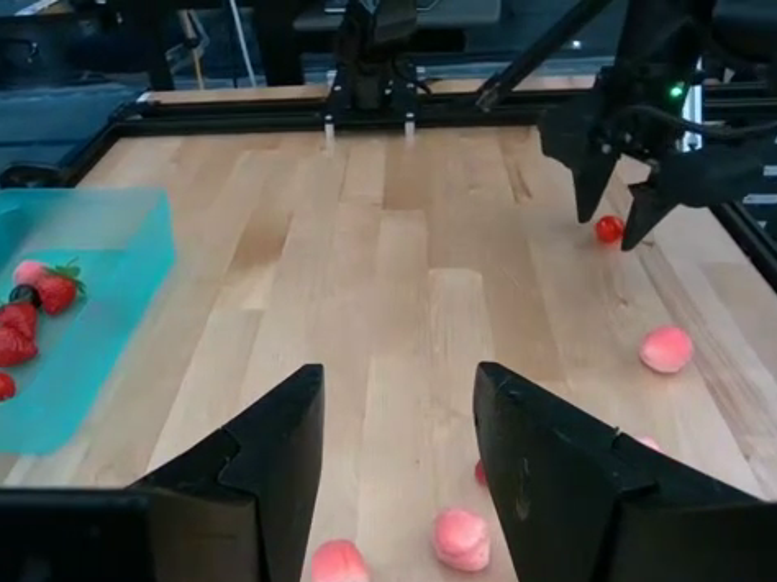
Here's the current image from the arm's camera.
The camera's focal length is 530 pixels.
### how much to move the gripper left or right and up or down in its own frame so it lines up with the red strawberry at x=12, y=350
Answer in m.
0.274 metres left, 0.124 metres down

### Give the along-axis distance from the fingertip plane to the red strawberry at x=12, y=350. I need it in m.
0.284 metres

